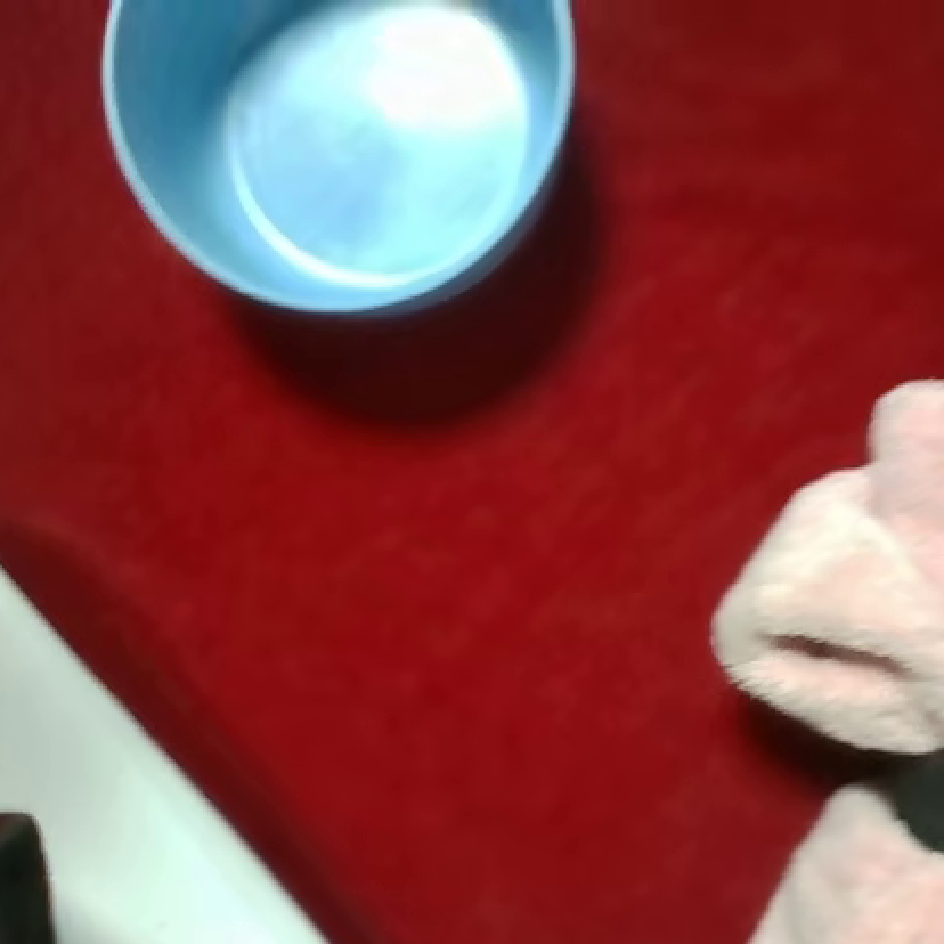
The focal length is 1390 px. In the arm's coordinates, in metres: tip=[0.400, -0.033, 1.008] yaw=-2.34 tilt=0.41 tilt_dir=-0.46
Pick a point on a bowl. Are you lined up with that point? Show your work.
Bowl: at (345, 153)
Spot straight below the gripper: (636, 645)
Gap right in the picture ≈ -0.082 m
Gap up in the picture ≈ 0.136 m
Picture right, in the arm's axes = (cos(yaw), sin(yaw)) = (cos(-2.34), sin(-2.34)) = (-0.696, -0.718)
Picture up, in the arm's axes = (-sin(yaw), cos(yaw)) = (0.718, -0.696)
Move = gap right × picture right + gap up × picture up = -0.082 × (-0.696, -0.718) + 0.136 × (0.718, -0.696) = (0.155, -0.036) m
Goal = tip + move = (0.400, -0.033) + (0.155, -0.036) = (0.555, -0.069) m
Length of the move = √(0.155² + (-0.036)²) = 0.159 m
Lined up (within 0.02 m)? 0.159 ≥ 0.02, so no
